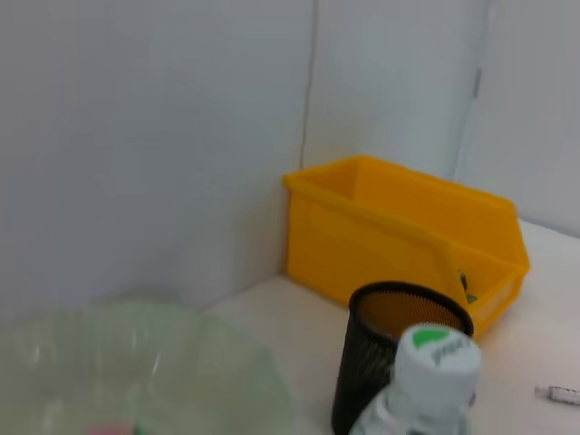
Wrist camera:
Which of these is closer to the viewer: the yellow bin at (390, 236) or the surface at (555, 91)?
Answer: the yellow bin at (390, 236)
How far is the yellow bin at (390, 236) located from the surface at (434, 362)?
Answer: 29 centimeters
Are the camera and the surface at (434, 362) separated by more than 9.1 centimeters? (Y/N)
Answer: Y
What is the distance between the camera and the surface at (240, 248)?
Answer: 55 centimeters
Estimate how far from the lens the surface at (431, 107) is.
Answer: 76 centimeters
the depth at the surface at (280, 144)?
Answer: 54 centimeters
